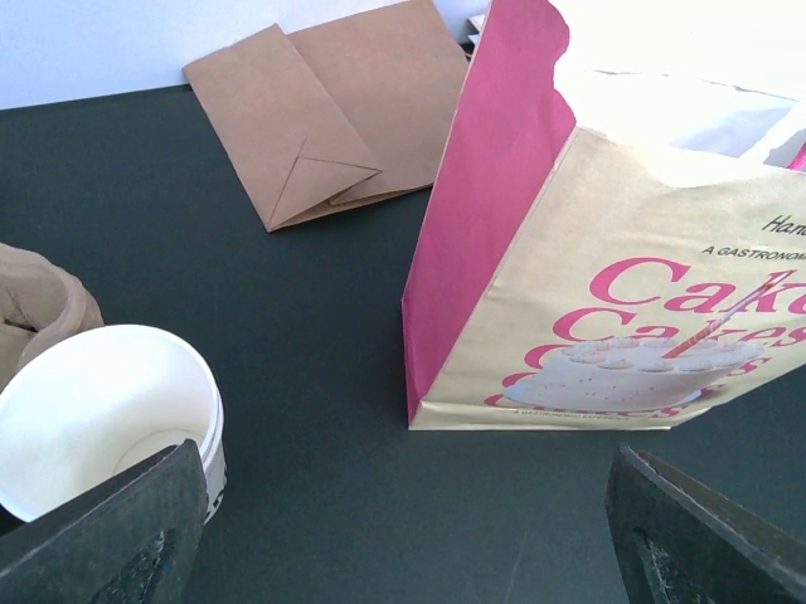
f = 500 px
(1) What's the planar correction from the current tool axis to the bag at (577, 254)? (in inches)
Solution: You point straight at the bag at (577, 254) after moving 2.2 inches to the right and 0.5 inches up.
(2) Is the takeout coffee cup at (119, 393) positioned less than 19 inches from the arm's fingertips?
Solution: yes
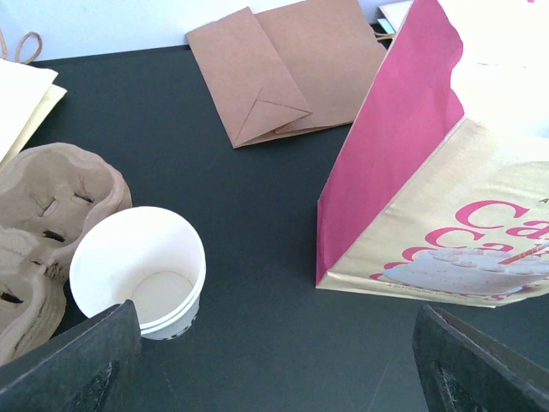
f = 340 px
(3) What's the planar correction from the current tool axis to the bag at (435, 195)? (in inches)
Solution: You point straight at the bag at (435, 195) after moving 3.2 inches to the right and 0.0 inches up.
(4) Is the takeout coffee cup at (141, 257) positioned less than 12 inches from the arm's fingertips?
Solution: yes
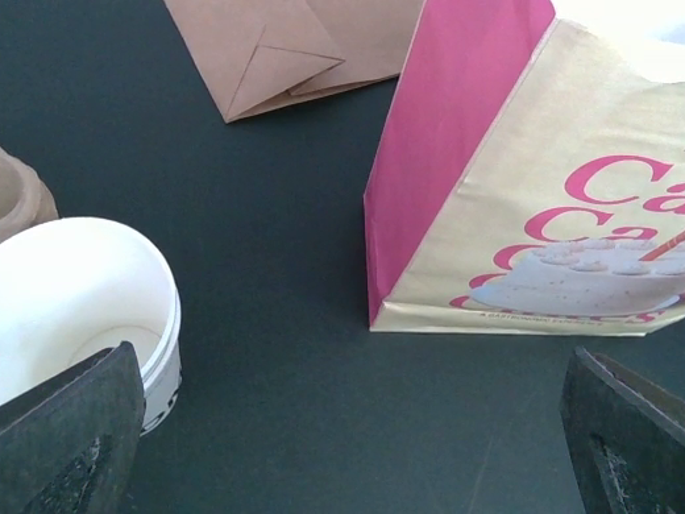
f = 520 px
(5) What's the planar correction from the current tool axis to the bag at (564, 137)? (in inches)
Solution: You point straight at the bag at (564, 137) after moving 2.6 inches to the right and 0.8 inches up.
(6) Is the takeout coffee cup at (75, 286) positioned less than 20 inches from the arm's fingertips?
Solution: yes
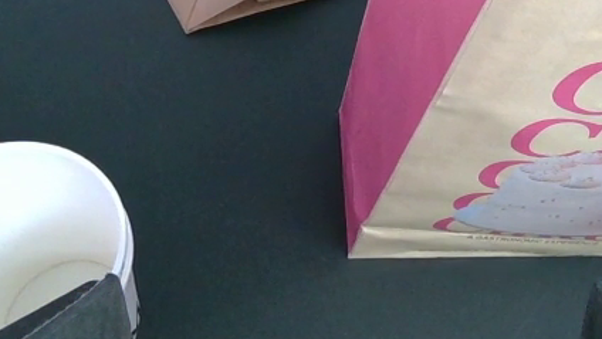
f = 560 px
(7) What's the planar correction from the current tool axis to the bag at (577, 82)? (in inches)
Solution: You point straight at the bag at (577, 82) after moving 2.7 inches to the right and 0.3 inches up.
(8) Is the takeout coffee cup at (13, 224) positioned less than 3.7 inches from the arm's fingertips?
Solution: no
